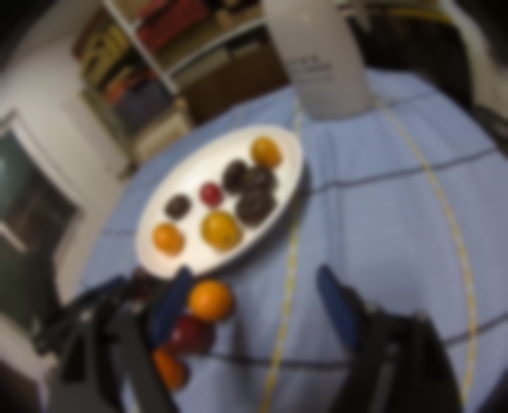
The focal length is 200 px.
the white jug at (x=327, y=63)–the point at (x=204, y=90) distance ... 39.8 inches
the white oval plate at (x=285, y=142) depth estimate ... 9.2 inches
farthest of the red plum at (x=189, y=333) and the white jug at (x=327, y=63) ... the white jug
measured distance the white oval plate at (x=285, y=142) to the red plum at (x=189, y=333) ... 9.2 inches
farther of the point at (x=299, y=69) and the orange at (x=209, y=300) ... the point at (x=299, y=69)
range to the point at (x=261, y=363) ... 4.7 inches
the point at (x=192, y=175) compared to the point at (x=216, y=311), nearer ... the point at (x=216, y=311)
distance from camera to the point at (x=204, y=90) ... 37.7 inches
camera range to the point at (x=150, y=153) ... 50.0 inches
